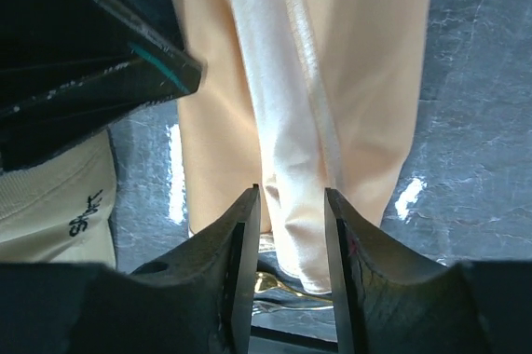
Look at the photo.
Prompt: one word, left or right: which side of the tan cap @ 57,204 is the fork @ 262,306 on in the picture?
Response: Right

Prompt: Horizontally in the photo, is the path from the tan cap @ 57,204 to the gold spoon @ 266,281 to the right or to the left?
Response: Right

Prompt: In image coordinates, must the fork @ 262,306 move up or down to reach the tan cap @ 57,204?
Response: Up

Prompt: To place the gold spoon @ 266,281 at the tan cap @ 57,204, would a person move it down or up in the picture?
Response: Up

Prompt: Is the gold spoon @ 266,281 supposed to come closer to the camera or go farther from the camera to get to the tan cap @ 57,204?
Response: Closer

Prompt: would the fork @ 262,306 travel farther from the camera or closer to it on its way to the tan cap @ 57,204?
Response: Closer

